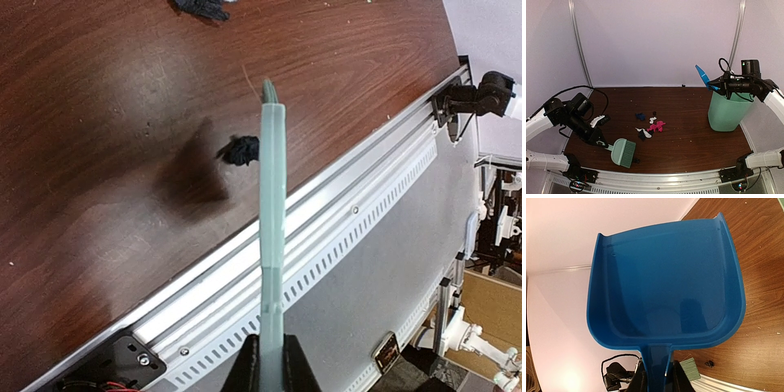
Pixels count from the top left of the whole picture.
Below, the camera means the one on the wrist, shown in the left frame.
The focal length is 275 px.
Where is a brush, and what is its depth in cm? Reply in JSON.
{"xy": [270, 205], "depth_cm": 10.0}
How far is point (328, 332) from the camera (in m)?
0.385
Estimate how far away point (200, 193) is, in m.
0.244
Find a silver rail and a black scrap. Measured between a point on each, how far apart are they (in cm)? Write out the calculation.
Silver rail: pixel (326, 212), depth: about 33.3 cm
Black scrap: pixel (240, 149), depth: about 24.8 cm
Gap across the image: about 11.4 cm
Depth gap = 33.3 - 24.8 = 8.5 cm
Distance = sqrt(gap across the image^2 + depth gap^2) = sqrt(11.4^2 + 8.5^2) = 14.2 cm
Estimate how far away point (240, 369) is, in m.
0.070
